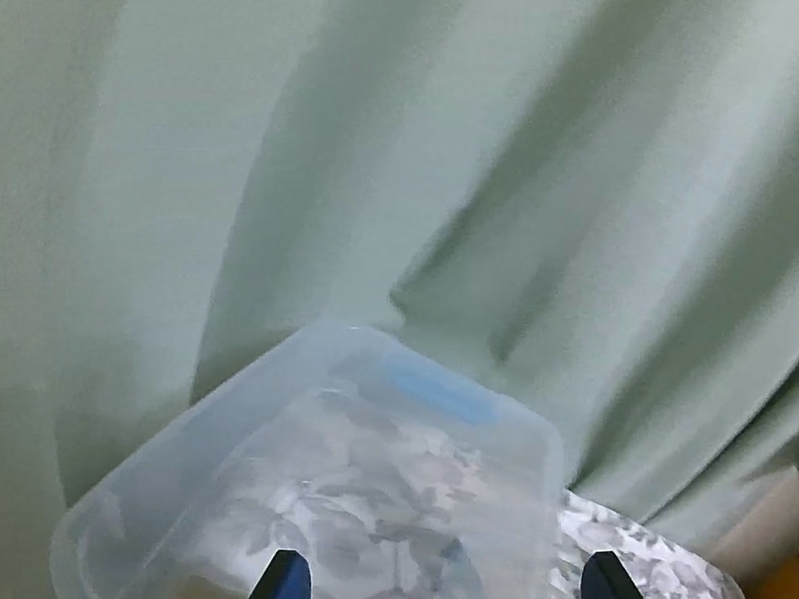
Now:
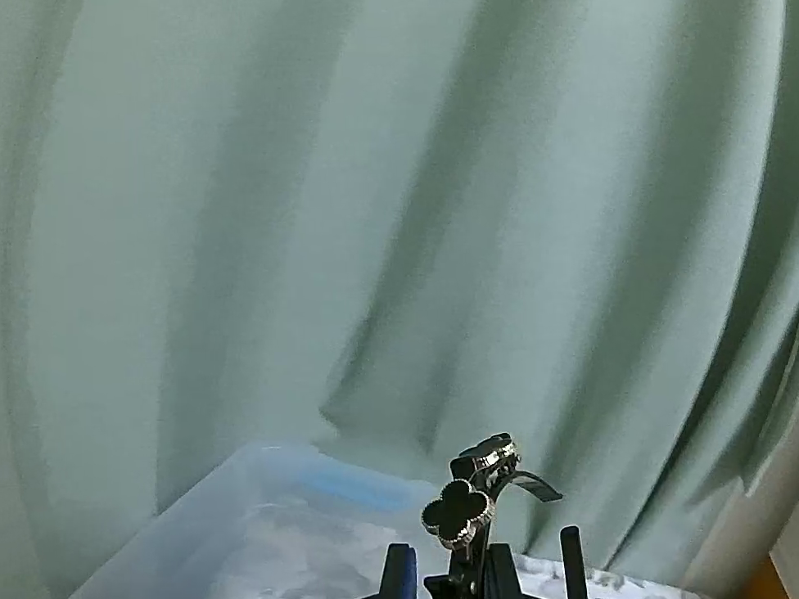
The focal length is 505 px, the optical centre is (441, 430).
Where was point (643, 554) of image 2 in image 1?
[683, 518]
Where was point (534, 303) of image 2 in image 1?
[654, 237]
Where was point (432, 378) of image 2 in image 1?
[528, 287]
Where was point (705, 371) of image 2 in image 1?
out of view
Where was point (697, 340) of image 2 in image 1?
out of view
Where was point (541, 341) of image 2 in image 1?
[650, 278]
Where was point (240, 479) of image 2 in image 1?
[306, 357]
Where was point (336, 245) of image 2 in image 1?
[458, 121]
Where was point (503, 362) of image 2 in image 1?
[608, 288]
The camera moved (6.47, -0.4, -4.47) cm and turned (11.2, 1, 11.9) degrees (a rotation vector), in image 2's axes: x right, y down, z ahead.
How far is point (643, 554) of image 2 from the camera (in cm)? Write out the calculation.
Match in image 1: (683, 518)
Lens distortion: too large to triangulate
Depth ≈ 61.6 cm
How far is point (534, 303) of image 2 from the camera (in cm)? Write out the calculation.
Match in image 1: (654, 237)
Lens distortion: too large to triangulate
Depth ≈ 49.2 cm
